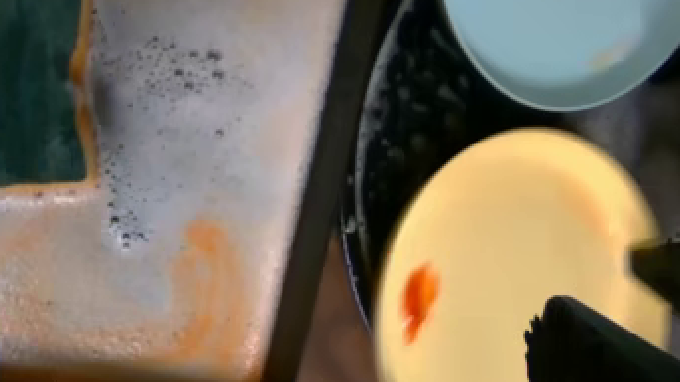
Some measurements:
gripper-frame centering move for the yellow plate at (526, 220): 14.4 cm to the right / 14.2 cm down
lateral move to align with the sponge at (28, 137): 9.6 cm to the left
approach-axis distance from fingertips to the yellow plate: 21.8 cm
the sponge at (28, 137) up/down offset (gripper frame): 5.7 cm down
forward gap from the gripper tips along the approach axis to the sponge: 15.9 cm
